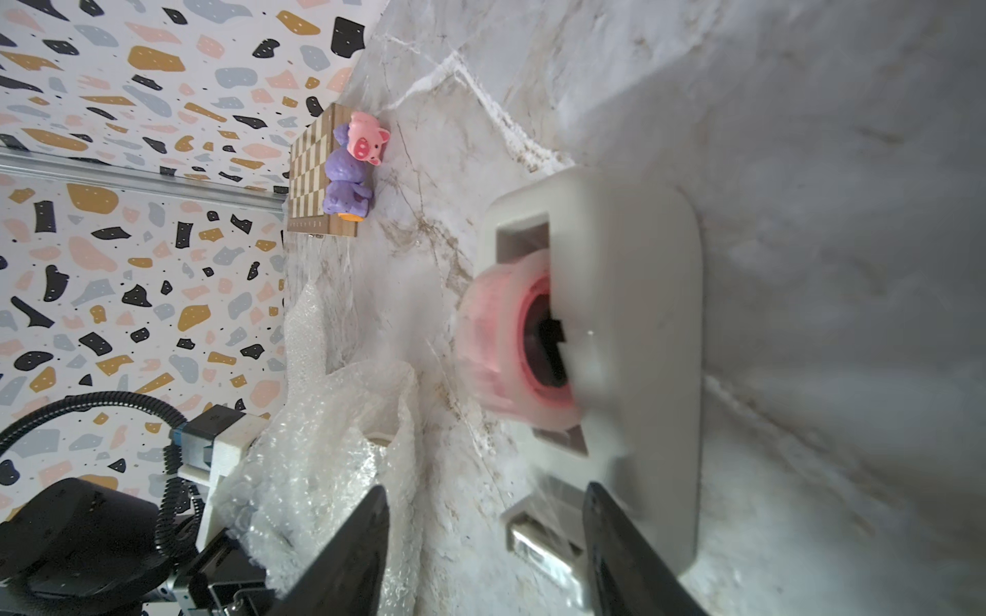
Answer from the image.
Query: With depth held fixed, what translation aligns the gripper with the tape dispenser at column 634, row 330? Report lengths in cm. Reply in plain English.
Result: Needs 3.7 cm to the right and 4.4 cm up to point at the tape dispenser at column 634, row 330.
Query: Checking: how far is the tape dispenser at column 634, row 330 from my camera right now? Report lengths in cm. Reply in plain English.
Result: Roughly 8.8 cm from the viewpoint.
